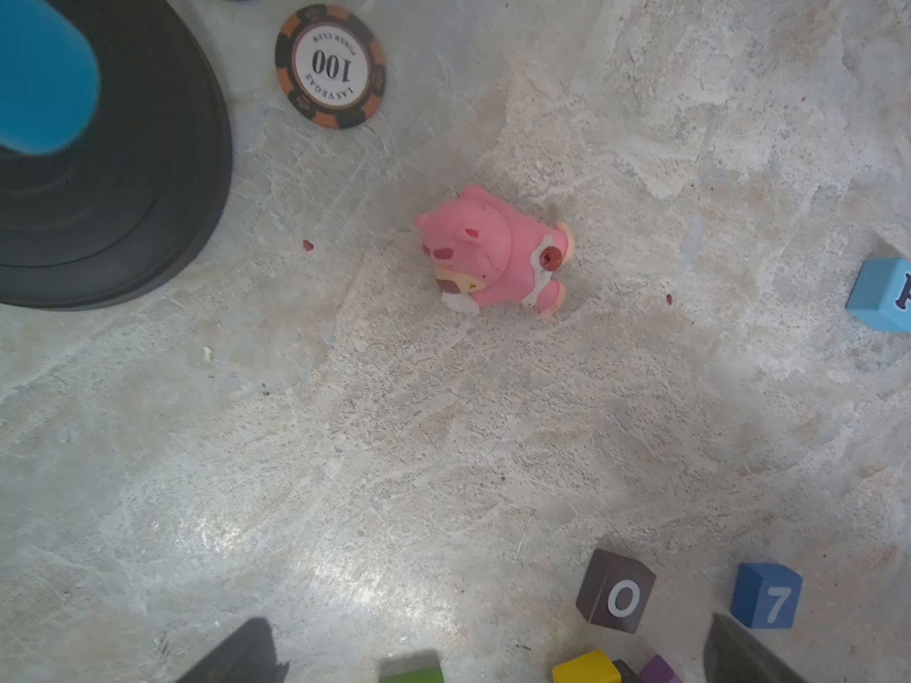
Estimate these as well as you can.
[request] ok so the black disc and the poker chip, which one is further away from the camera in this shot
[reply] The poker chip, I'd say.
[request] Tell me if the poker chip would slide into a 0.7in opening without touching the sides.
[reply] no
